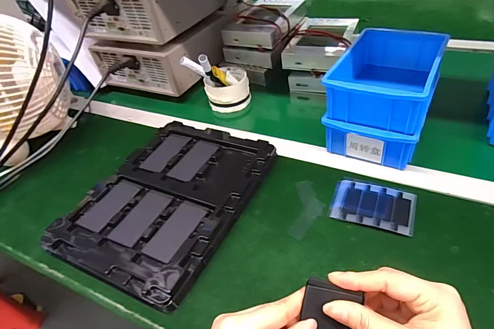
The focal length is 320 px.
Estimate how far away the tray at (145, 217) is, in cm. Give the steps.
Opposite edges: (218, 130), (111, 286)
Real size ≈ 27.0 cm
Apparent size = √((218 - 111)² + (286 - 130)²) = 189 px
Depth = focal length · real size / apparent size = 320 · 27.0 / 189 = 45.7 cm
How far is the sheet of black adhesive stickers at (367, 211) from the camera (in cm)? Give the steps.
Opposite edges: (333, 196), (414, 216)
Real size ≈ 11.0 cm
Apparent size = √((414 - 333)² + (216 - 196)²) = 83 px
Depth = focal length · real size / apparent size = 320 · 11.0 / 83 = 42.4 cm
